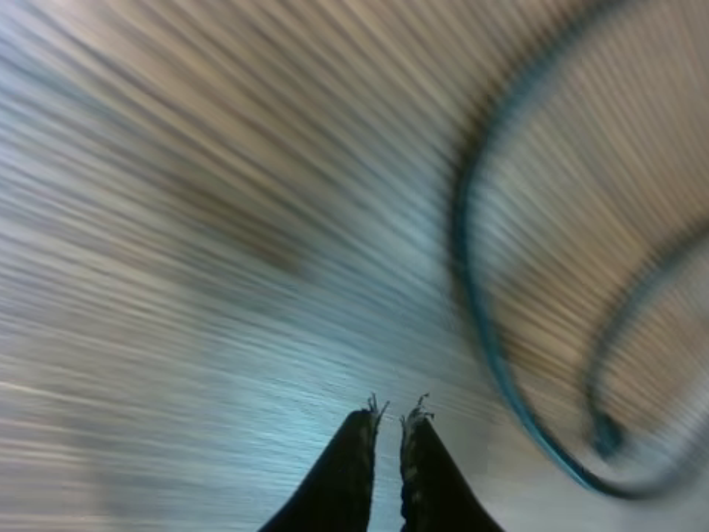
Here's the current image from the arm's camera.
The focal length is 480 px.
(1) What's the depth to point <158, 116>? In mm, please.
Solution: Approximately 78 mm
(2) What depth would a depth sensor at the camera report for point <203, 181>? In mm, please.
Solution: Approximately 86 mm
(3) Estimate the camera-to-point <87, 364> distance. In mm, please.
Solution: Approximately 97 mm
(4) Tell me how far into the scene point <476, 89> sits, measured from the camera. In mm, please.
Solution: Approximately 93 mm
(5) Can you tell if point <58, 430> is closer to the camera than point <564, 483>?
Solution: Yes
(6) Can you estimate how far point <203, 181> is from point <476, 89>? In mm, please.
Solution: Approximately 55 mm
